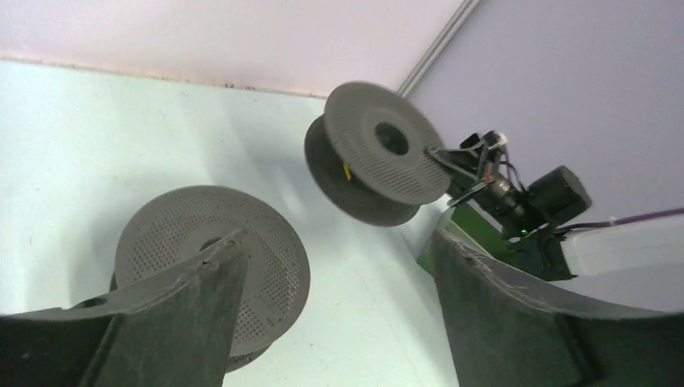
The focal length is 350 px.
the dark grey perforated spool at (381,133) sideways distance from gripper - right 5.1cm
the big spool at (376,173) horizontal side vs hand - right
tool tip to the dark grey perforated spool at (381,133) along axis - 28.3cm
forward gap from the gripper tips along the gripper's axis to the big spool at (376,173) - 19.9cm
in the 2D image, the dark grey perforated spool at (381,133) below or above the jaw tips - above
